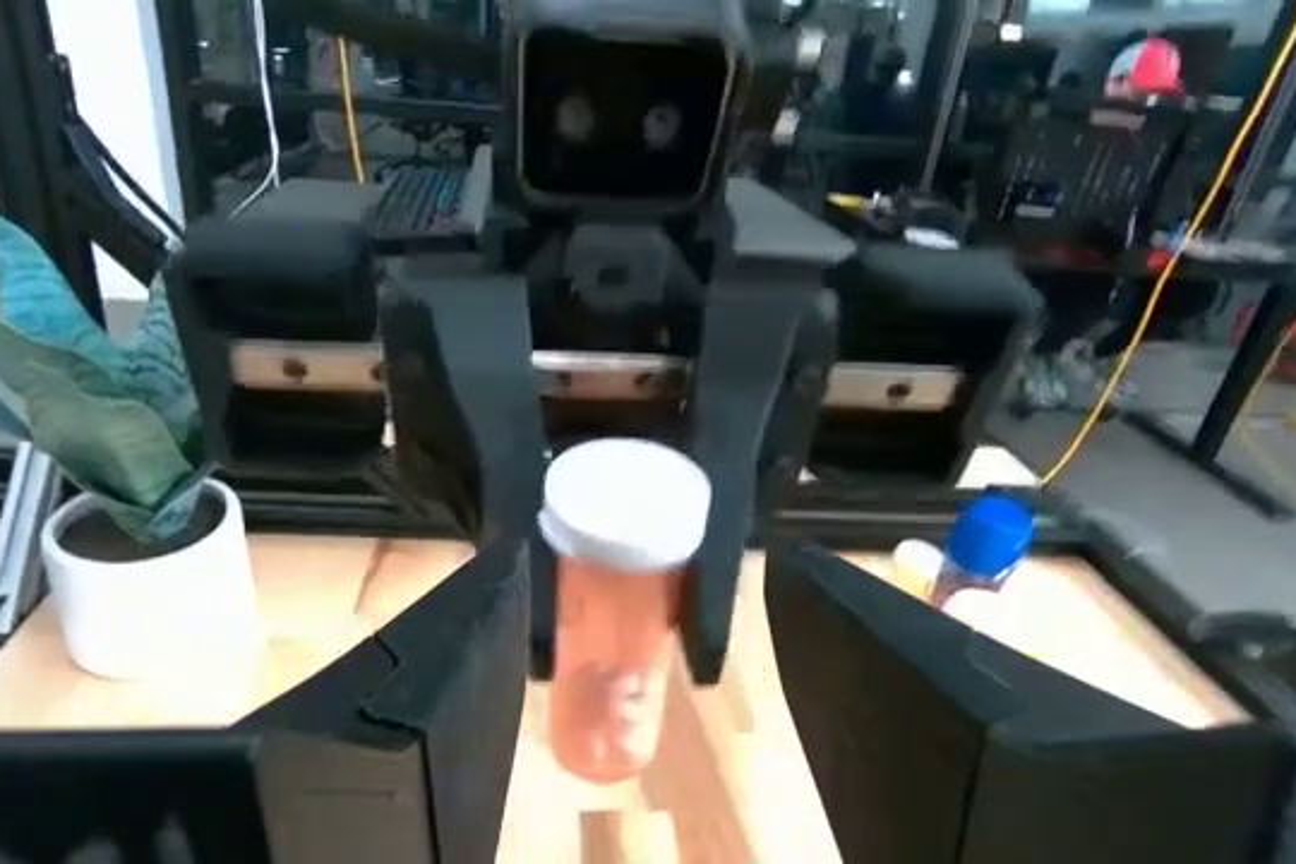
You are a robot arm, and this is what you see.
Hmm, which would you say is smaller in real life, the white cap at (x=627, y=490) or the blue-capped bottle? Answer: The white cap.
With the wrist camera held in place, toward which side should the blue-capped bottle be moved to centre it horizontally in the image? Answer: Left.
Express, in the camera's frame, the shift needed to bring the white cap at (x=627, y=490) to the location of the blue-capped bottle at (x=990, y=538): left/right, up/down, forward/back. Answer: 231 millimetres to the right, 54 millimetres down and 327 millimetres forward.
